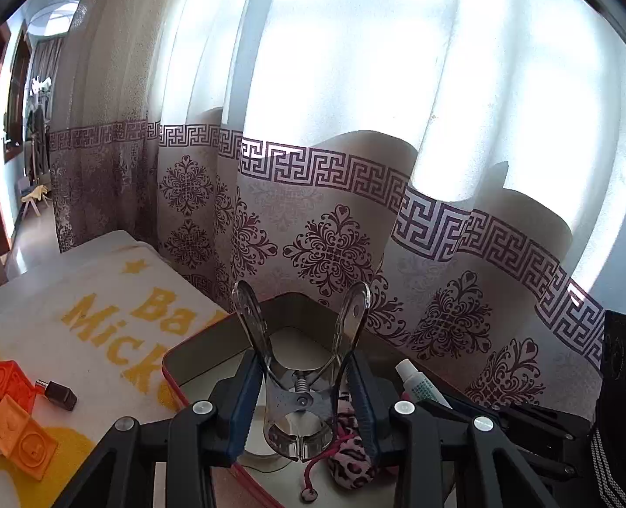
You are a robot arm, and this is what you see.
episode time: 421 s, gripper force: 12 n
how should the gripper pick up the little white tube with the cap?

gently, without squeezing it hard

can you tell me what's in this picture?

a black gripper with clear fingertips reaches over an open container holding a few small items, with a white cloth with yellow lettering on the left and a long patterned curtain behind.

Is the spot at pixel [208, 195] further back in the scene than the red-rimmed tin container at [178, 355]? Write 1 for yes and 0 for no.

1

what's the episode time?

421 s

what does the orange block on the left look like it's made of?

it looks like it's made of plastic.

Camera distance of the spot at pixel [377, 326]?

about 25.6 cm

